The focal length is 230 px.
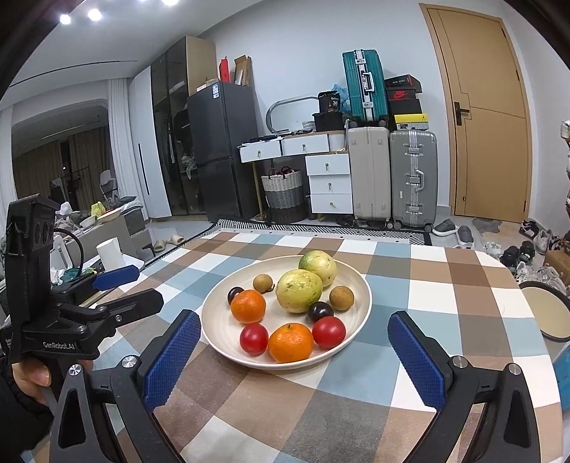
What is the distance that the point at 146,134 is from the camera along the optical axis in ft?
8.916

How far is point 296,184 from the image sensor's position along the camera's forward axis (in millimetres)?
2045

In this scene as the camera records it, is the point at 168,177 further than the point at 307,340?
Yes

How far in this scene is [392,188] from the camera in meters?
1.562

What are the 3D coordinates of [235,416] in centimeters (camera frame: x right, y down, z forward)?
(-4.5, 15.4, 14.2)

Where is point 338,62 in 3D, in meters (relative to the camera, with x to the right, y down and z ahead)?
(0.482, -1.645, 1.709)

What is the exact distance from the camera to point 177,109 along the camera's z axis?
235.4 centimetres

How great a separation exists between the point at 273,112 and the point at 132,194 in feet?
8.505

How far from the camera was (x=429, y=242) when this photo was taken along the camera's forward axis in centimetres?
136.8

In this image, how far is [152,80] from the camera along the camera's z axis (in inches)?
91.55

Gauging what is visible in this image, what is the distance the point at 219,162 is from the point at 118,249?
5.607 ft

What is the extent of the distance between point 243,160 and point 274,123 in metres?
0.562

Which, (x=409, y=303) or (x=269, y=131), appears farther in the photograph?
(x=269, y=131)

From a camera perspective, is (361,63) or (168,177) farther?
(168,177)

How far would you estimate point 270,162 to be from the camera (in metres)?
2.328

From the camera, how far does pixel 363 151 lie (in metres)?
1.579

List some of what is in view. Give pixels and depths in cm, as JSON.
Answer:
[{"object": "fruit-filled plate", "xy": [224, 339], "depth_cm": 22.7}, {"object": "checked tablecloth", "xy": [451, 291], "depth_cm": 24.4}]

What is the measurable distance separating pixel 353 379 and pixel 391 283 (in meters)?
0.165
